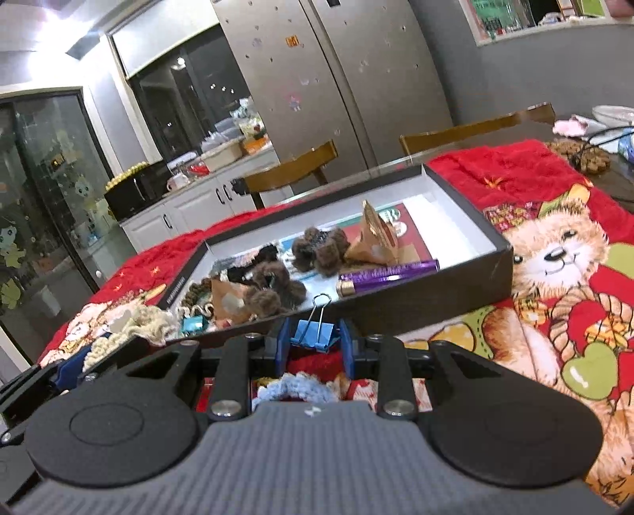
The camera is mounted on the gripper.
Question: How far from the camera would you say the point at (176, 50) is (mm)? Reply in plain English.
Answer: Looking through the camera, the point at (176, 50) is about 1808 millimeters away.

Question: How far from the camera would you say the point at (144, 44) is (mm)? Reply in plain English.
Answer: Looking through the camera, the point at (144, 44) is about 1707 millimeters away.

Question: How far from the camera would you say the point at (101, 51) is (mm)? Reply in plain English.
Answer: Looking through the camera, the point at (101, 51) is about 1630 millimeters away.

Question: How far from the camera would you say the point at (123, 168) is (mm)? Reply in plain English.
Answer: Looking through the camera, the point at (123, 168) is about 2152 millimeters away.

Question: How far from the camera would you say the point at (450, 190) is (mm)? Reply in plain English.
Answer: Looking through the camera, the point at (450, 190) is about 266 millimeters away.

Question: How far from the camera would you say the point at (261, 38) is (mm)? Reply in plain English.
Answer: Looking through the camera, the point at (261, 38) is about 1139 millimeters away.

